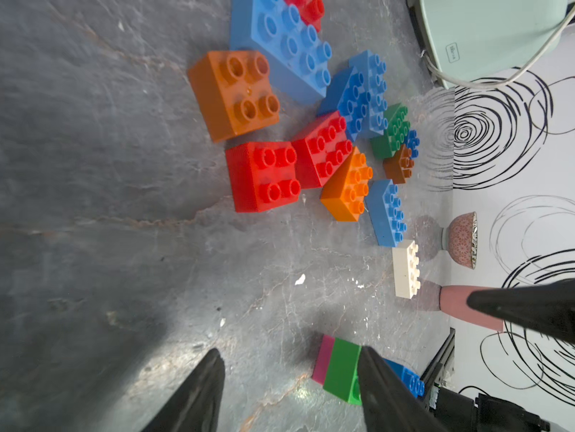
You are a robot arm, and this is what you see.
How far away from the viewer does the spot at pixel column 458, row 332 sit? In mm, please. 653mm.
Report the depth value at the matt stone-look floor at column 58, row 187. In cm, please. 7.9cm.
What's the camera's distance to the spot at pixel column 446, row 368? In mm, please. 563mm.
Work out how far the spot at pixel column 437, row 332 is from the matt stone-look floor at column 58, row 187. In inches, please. 25.2in.
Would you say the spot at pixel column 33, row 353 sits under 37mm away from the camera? Nope.
